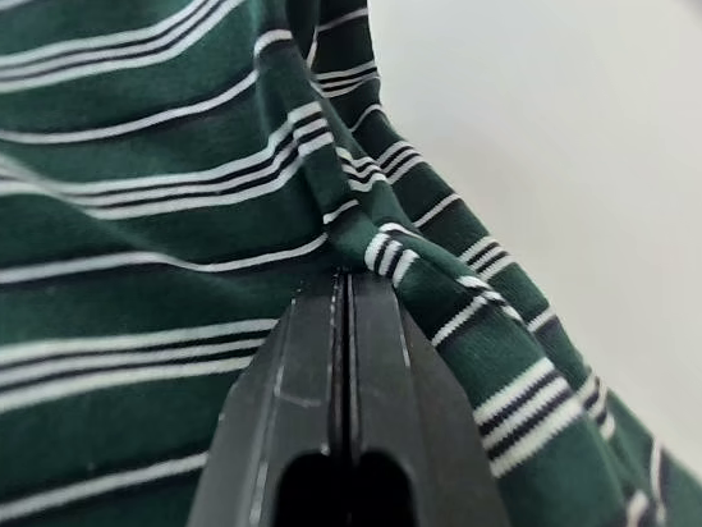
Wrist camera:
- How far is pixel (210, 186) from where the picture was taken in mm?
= 93
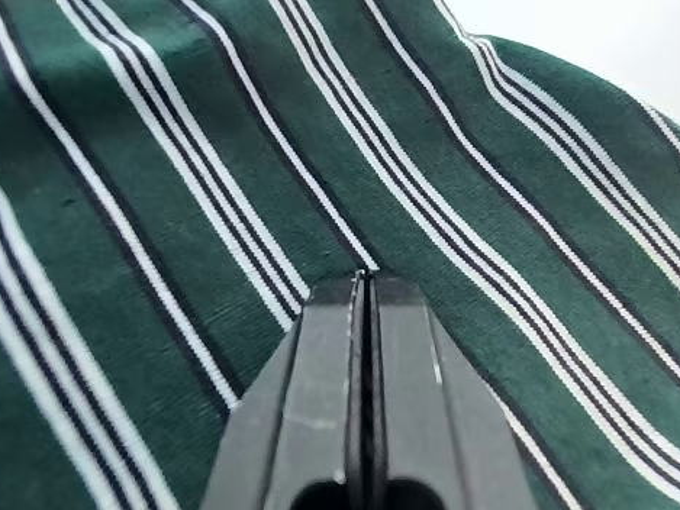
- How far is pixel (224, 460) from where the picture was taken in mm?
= 57
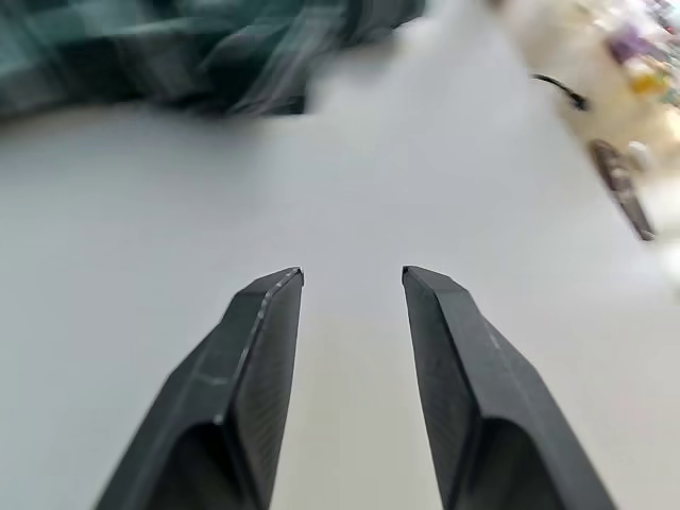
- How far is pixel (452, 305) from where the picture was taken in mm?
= 67
